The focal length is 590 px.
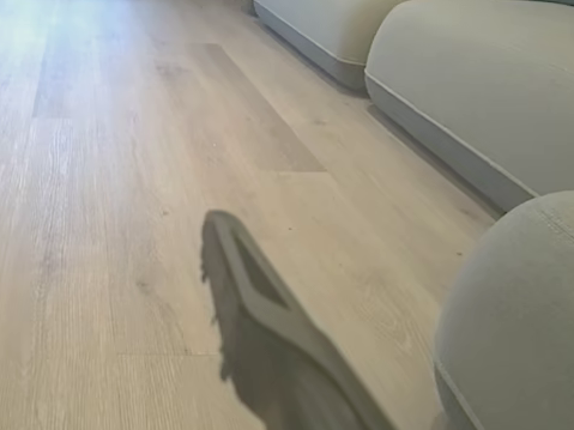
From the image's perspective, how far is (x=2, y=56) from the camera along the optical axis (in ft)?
6.176

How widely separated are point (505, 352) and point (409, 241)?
0.597 m

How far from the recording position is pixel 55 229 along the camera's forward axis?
3.407 ft

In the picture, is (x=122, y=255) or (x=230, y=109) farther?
(x=230, y=109)

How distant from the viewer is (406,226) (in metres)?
1.301

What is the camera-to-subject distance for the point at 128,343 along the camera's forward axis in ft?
2.757

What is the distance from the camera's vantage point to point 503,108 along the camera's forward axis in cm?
133.9

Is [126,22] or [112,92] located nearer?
[112,92]

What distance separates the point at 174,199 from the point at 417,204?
20.70 inches

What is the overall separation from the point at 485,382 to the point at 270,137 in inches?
40.00

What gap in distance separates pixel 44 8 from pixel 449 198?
2.154 metres

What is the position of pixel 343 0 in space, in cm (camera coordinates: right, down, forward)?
(17.8, -69.0, 197.0)

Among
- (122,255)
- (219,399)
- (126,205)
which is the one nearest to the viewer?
(219,399)

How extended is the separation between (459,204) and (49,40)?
160.8 cm

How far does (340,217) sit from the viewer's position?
128.6cm

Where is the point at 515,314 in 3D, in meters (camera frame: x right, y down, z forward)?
(0.207, 0.092, 0.650)

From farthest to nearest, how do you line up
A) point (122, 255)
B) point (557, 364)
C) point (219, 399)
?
point (122, 255) → point (219, 399) → point (557, 364)

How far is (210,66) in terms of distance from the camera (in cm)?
212.1

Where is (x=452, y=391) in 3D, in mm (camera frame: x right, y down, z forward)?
(170, 190, 736)

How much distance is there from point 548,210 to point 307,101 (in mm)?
1309

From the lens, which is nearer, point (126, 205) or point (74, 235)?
point (74, 235)

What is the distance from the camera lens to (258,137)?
1.587 m

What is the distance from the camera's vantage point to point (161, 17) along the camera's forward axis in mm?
2722
